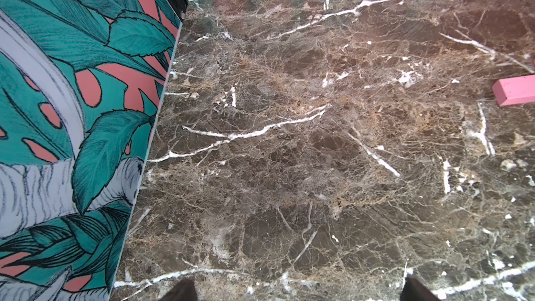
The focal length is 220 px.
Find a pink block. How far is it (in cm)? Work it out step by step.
Position in the image: (521, 90)
Edge pixels: (524, 76), (528, 102)
Apparent size = √((528 - 524)² + (102 - 76)²) = 26 px
Real size ≈ 3.2 cm
Distance from the camera = focal length · real size / apparent size = 220 · 3.2 / 26 = 27.1 cm
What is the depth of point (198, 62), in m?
0.394
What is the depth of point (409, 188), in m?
0.265
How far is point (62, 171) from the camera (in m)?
0.268
